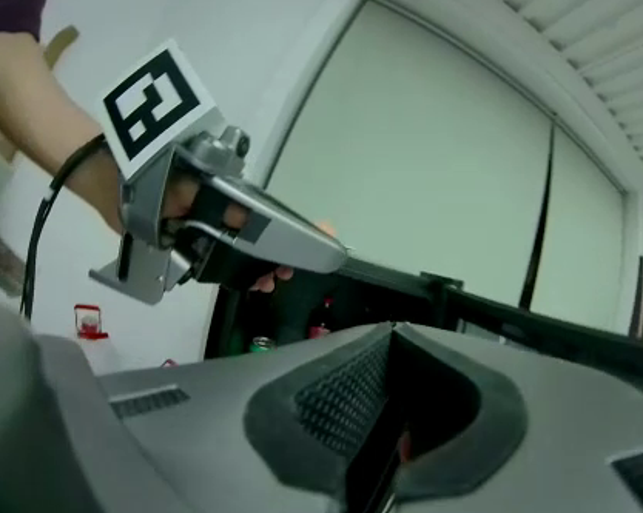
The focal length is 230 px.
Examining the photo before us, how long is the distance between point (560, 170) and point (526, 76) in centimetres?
83.5

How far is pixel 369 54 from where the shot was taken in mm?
950

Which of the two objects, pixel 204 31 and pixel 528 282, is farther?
pixel 528 282

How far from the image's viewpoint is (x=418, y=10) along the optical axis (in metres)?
0.88

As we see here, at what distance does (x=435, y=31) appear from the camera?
933 mm

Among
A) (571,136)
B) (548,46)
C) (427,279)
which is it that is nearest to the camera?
(427,279)

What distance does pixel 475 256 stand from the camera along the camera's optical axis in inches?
46.04

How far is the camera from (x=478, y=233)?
3.774ft

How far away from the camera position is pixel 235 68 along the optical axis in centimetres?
78.6

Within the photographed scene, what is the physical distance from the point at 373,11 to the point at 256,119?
1077 millimetres

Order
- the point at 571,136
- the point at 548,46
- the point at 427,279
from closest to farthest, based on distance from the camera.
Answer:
the point at 427,279
the point at 548,46
the point at 571,136

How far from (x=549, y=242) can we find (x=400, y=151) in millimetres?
1365

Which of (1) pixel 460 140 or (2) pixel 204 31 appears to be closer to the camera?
(2) pixel 204 31

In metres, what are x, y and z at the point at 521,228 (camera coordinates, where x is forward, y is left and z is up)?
(1.172, -1.315, 0.129)

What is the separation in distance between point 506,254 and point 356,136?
1.20 meters

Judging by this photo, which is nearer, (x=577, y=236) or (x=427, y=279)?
(x=427, y=279)

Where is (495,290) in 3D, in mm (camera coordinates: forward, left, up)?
(1218, -1068, -268)

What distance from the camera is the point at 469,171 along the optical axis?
3.574 ft

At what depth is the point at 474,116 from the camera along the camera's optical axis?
103.8 centimetres

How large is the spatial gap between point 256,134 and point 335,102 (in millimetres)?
453

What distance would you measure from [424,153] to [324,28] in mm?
799

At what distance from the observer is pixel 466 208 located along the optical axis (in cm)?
112.0

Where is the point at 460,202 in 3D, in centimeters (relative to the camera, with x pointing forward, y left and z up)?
(111.1, -76.3, 28.3)
